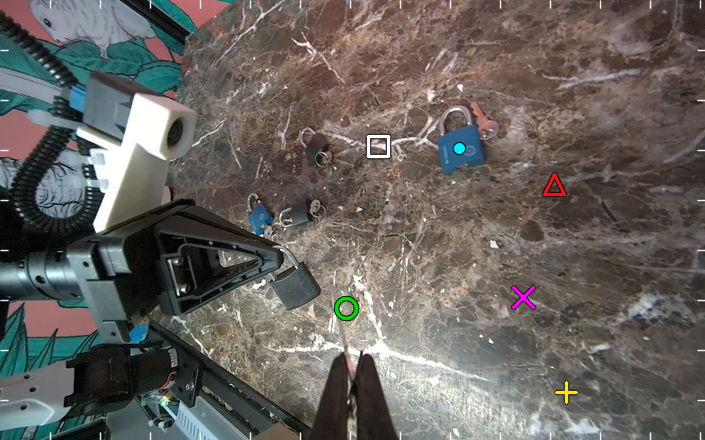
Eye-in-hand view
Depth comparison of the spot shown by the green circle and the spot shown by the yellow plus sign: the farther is the spot shown by the green circle.
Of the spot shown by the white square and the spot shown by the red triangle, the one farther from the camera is the spot shown by the white square.
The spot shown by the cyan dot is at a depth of 9.3 inches.
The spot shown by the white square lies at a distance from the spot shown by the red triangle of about 7.0 inches.
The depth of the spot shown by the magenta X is 8.1 inches.
